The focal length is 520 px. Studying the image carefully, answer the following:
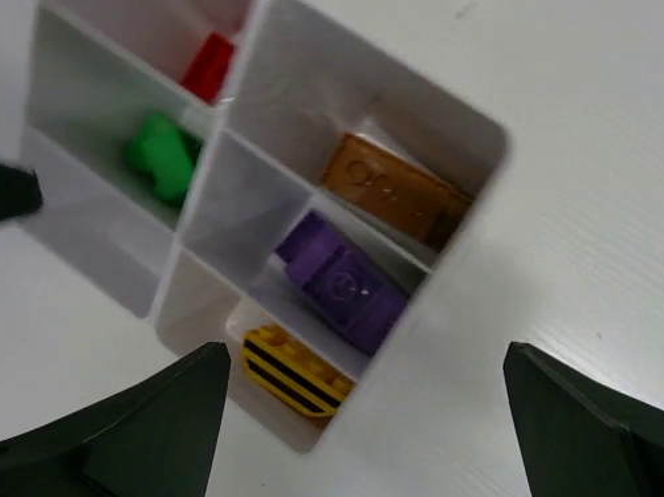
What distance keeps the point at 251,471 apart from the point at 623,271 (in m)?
0.23

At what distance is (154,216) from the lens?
231mm

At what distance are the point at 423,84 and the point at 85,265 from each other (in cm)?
19.1

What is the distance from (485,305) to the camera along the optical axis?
0.894ft

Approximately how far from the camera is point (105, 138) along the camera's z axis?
0.938 feet

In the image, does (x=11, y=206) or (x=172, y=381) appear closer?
(x=172, y=381)

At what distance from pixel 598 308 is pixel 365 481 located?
0.16 metres

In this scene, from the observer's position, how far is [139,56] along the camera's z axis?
0.893 ft

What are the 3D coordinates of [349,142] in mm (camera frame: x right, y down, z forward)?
(9, -54, 273)

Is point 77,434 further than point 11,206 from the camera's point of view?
No

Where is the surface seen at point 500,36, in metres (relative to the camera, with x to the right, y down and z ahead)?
(0.093, -0.117, 0.286)

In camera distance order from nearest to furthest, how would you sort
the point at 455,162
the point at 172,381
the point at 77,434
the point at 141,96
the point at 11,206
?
the point at 77,434 → the point at 172,381 → the point at 11,206 → the point at 455,162 → the point at 141,96

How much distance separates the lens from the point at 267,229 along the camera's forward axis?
10.72 inches

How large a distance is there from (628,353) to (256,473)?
213 millimetres

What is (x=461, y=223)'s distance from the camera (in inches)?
10.25

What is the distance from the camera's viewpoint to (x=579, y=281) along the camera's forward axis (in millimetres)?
262

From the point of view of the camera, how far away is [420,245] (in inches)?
10.31

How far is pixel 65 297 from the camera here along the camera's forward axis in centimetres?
33.7

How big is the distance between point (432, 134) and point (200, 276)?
123 millimetres

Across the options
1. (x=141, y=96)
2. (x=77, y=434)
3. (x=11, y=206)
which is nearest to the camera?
(x=77, y=434)

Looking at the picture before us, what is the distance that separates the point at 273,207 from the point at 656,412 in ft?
0.67

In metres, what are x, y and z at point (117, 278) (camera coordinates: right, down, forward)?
(-0.110, 0.016, 0.278)

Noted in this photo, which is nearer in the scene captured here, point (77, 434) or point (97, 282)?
point (77, 434)
